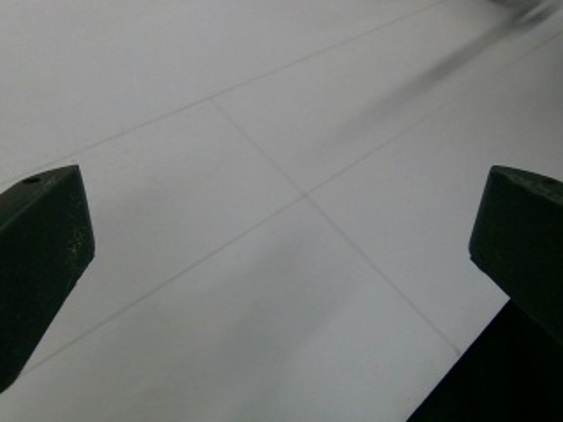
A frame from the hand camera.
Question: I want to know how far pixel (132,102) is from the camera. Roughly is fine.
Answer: about 0.23 metres

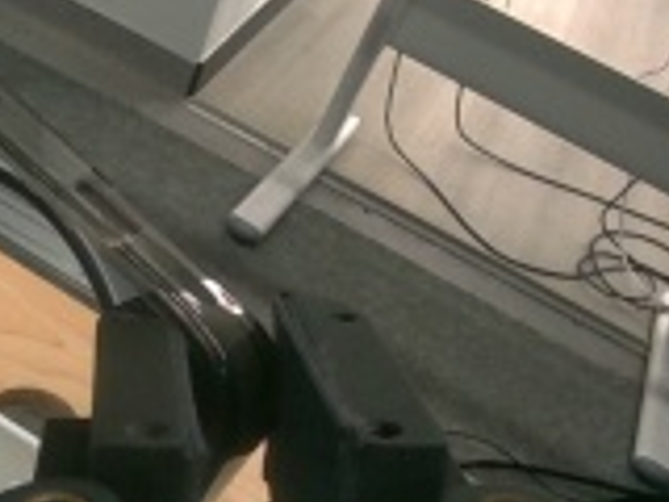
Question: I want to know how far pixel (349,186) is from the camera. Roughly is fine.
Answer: about 1.82 metres

